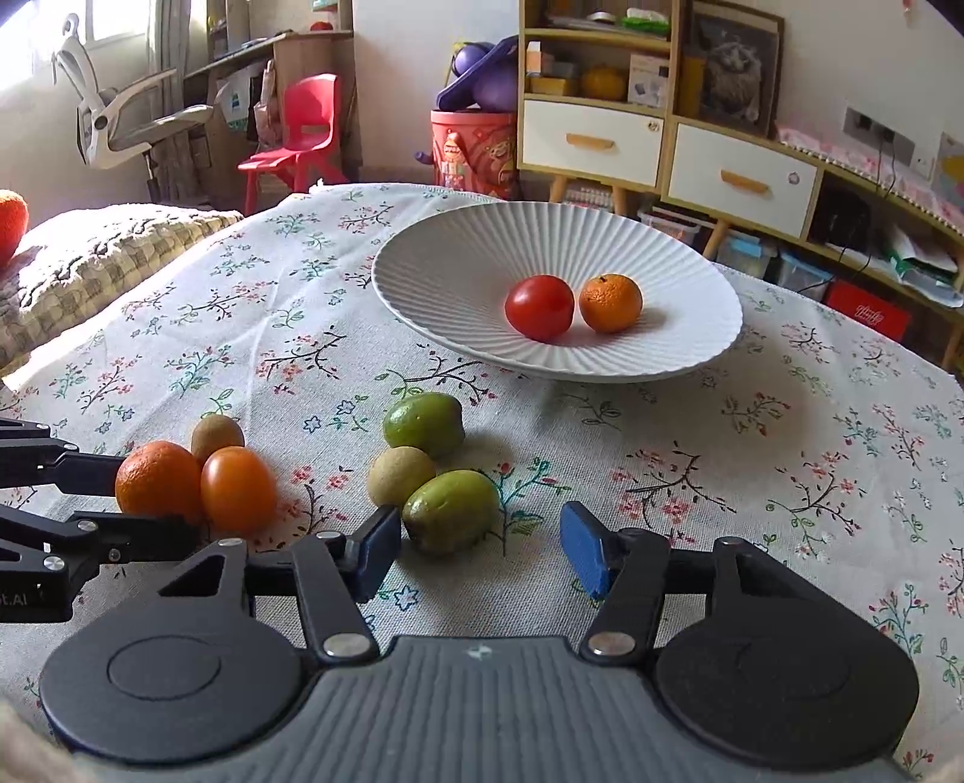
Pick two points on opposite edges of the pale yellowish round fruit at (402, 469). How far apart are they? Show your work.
True size ≈ 2.6 cm
Endpoints: (370, 499), (423, 451)
Apparent size = √((423 - 370)² + (499 - 451)²) = 72 px
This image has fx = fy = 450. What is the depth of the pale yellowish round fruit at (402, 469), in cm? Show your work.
Distance from the camera = focal length · true size / apparent size = 450 · 2.6 / 72 = 16.2 cm
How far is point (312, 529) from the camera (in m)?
0.158
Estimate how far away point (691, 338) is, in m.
0.200
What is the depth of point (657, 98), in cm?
86.0
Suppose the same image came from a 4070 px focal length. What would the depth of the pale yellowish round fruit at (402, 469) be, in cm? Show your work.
Distance from the camera = focal length · true size / apparent size = 4070 · 2.6 / 72 = 147.0 cm
